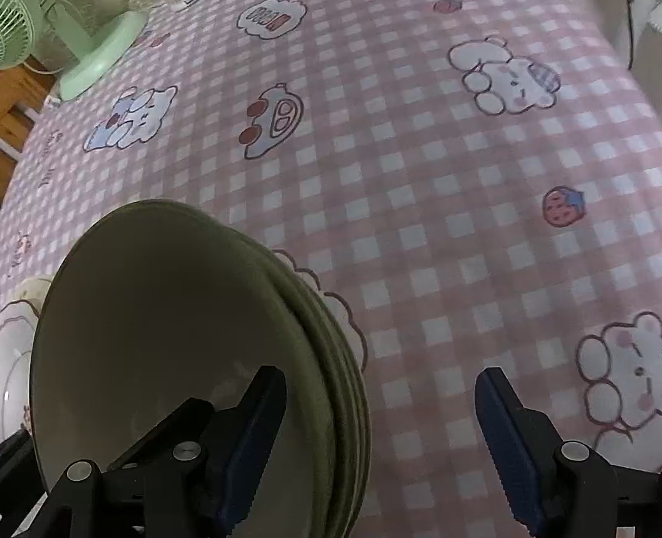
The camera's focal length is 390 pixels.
Operator: please estimate depth for the spot at (521, 99)
Tell me briefly.
Robot: 19.7 cm.
Operator: please estimate depth for the spot at (308, 362)
Tell me briefly.
Robot: 7.7 cm.
Operator: please estimate depth for the spot at (167, 109)
Tell me briefly.
Robot: 30.5 cm.
Operator: please estimate depth for the spot at (457, 368)
Tell me briefly.
Robot: 16.0 cm.
